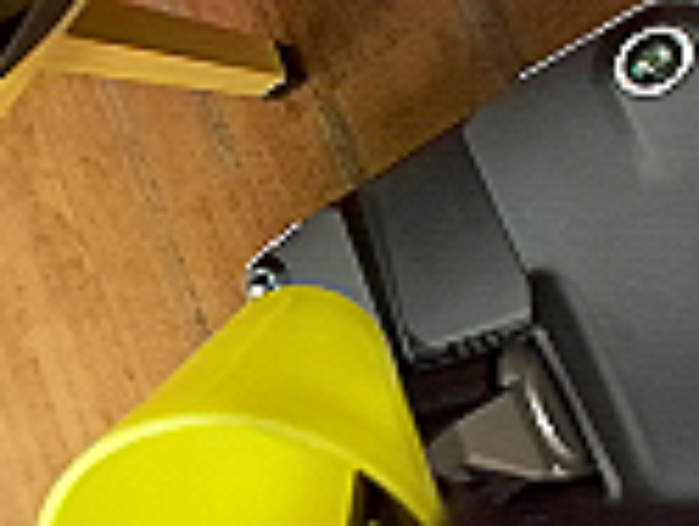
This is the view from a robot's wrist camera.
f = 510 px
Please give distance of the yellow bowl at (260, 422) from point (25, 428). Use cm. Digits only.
268.6
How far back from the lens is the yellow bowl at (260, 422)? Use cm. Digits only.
9.8
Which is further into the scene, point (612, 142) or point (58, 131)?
point (58, 131)
